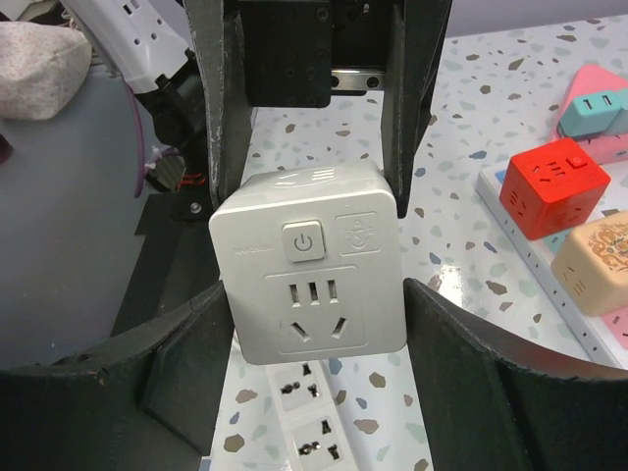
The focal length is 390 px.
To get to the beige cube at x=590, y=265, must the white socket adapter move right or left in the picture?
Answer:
right
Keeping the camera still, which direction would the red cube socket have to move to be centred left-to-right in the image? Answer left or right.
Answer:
left
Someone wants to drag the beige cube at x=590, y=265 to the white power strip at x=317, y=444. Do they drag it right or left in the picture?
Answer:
left
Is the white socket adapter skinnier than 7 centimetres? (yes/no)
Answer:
yes
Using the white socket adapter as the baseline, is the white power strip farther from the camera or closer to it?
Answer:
farther
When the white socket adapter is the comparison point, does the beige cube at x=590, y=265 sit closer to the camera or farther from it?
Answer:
farther
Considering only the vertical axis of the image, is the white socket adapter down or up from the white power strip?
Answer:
up
